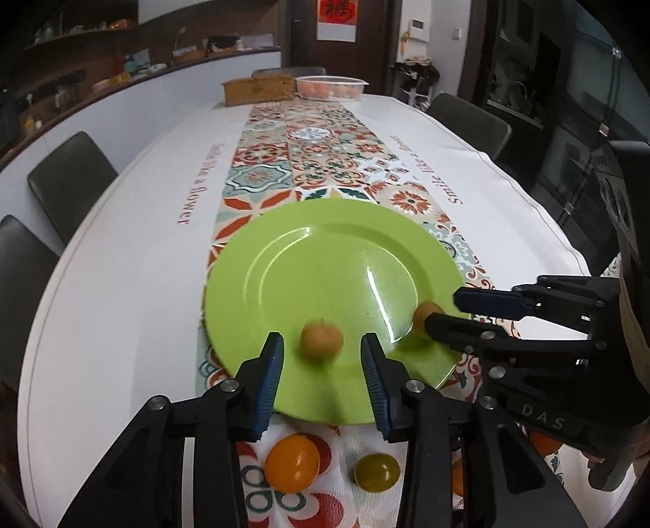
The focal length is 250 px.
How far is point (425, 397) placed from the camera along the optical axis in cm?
6.9

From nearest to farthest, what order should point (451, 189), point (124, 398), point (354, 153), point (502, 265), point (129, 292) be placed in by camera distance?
point (124, 398) < point (129, 292) < point (502, 265) < point (451, 189) < point (354, 153)

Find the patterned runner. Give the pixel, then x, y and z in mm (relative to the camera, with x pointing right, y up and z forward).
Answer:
[317,163], at (-7, 178, 367)

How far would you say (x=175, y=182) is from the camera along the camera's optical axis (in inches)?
13.38

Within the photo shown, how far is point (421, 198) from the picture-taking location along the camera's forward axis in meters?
0.315

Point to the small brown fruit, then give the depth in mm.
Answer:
(322, 339), 155 mm

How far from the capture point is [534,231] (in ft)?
0.973

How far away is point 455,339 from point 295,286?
0.133 metres

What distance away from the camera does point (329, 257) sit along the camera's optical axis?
0.229 m

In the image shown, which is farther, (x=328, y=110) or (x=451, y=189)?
(x=328, y=110)

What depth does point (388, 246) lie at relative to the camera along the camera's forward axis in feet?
0.779

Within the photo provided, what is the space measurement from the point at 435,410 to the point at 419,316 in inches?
4.06

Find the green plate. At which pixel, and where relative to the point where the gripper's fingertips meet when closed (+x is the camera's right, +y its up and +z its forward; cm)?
(325, 260), offset (0.3, 4.9, 9.6)

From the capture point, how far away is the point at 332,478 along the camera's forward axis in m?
0.120

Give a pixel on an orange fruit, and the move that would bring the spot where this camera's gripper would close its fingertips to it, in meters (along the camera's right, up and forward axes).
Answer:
(291, 463), offset (-0.016, -0.067, -0.024)

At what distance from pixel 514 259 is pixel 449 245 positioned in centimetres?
10.3

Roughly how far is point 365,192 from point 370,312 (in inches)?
7.22

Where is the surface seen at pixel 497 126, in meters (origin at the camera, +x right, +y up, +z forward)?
(0.460, 0.391, 0.447)

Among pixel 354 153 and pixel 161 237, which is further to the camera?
pixel 354 153

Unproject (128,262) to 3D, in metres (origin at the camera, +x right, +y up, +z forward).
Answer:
(-0.226, 0.015, 0.229)

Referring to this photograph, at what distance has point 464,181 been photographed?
1.207ft
